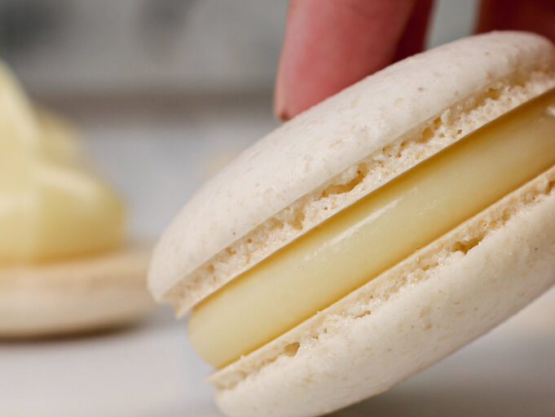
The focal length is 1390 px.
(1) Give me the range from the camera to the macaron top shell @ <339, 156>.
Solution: About 135 millimetres.
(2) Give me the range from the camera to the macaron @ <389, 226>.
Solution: About 137 millimetres.
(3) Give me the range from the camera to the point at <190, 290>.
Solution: About 151 millimetres.
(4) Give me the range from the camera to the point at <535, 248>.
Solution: About 138 millimetres.
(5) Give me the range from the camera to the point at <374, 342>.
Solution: About 138 millimetres.
